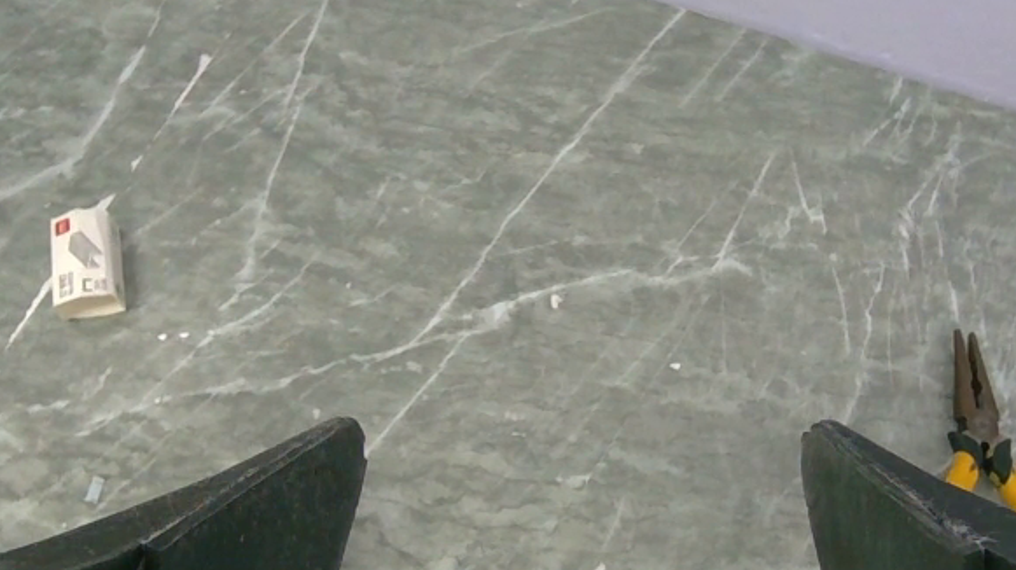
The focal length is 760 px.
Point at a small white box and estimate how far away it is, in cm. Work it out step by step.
Location: (86, 235)
Edge pixels: (82, 208), (90, 316)
Span in the image = √((90 − 82)² + (316 − 208)²) = 108 px
Actual span ≈ 5.9 cm
Depth = focal length × actual span ÷ span in the image = 760 × 5.9 ÷ 108 = 41.5 cm
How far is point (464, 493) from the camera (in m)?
0.381
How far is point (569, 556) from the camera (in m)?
0.374
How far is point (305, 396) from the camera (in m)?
0.392
